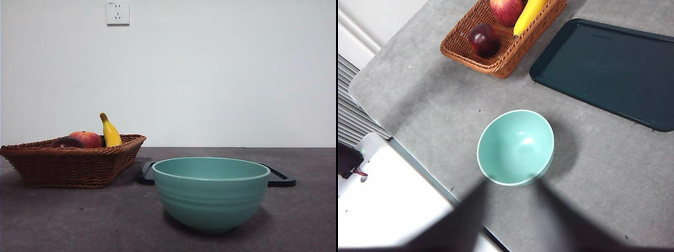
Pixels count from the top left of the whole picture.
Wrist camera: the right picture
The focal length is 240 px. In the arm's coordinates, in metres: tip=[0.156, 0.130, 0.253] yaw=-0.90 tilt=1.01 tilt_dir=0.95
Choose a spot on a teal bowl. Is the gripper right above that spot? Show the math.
Teal bowl: at (515, 148)
Going straight down, the gripper lands at: (582, 241)
Error right in the image ≈ -0.082 m
Error up in the image ≈ 0.141 m
Image right, in the arm's axes = (cos(yaw), sin(yaw)) = (cos(-0.90), sin(-0.90)) = (0.622, -0.783)
Image up, in the arm's axes = (-sin(yaw), cos(yaw)) = (0.783, 0.622)
Move = error right * image right + error up * image up = -0.082 * (0.622, -0.783) + 0.141 * (0.783, 0.622) = (0.059, 0.152) m
New position = tip + move = (0.156, 0.130) + (0.059, 0.152) = (0.215, 0.282) m
Length of the move = sqrt(0.059^2 + 0.152^2) = 0.163 m
Lined up (within 0.02 m)? 0.163 >= 0.02, so no
